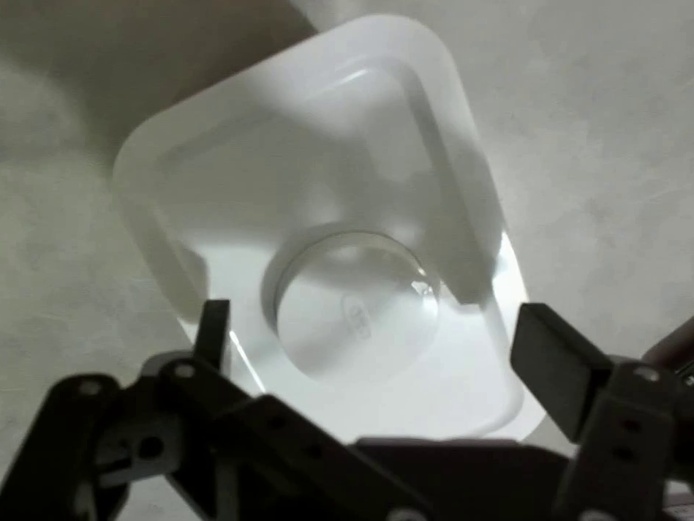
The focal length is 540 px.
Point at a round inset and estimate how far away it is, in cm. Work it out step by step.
Pixel: (359, 291)
Edges: (276, 308), (437, 308)
Apparent size = 437 − 276 = 161 px
Physical size ≈ 5.3 cm
Depth = focal length × physical size / apparent size = 540 × 5.3 / 161 = 17.8 cm
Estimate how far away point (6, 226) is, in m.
0.337
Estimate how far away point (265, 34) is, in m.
0.297
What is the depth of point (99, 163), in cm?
32.4
